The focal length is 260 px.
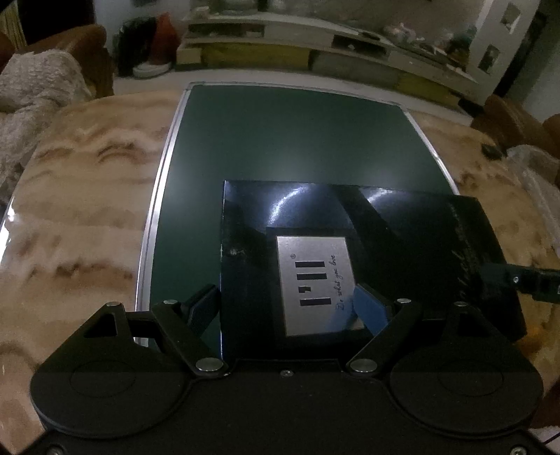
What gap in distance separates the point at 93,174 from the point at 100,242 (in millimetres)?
143

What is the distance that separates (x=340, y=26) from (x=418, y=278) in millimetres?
1917

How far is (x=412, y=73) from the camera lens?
1599 millimetres

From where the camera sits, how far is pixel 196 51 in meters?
1.334

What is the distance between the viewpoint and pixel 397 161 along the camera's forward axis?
1.555 feet

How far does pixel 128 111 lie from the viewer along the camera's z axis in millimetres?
453

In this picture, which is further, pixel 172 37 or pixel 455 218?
pixel 172 37

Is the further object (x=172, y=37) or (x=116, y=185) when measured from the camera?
(x=172, y=37)

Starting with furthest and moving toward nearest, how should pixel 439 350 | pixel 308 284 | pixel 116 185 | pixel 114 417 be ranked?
pixel 116 185, pixel 308 284, pixel 439 350, pixel 114 417

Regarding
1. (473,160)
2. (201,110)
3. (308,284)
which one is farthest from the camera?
(473,160)

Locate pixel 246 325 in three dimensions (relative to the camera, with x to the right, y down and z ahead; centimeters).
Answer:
(-2.1, 5.2, 12.9)

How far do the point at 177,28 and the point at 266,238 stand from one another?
6.081 feet

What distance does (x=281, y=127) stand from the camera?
0.462 metres

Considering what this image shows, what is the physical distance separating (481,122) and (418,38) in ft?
2.906

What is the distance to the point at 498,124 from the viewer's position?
1077mm

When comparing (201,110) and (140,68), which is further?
(140,68)

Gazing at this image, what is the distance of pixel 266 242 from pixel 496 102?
173.8cm

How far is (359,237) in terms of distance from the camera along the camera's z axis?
0.172 m

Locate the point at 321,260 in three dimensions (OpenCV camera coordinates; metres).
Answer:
(0.021, 0.021, 0.157)

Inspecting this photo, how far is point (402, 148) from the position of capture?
0.502 metres

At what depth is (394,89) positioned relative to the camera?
1727 millimetres

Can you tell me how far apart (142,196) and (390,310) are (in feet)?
1.213

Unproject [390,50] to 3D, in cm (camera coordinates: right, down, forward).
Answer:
(74.0, -124.8, 145.7)
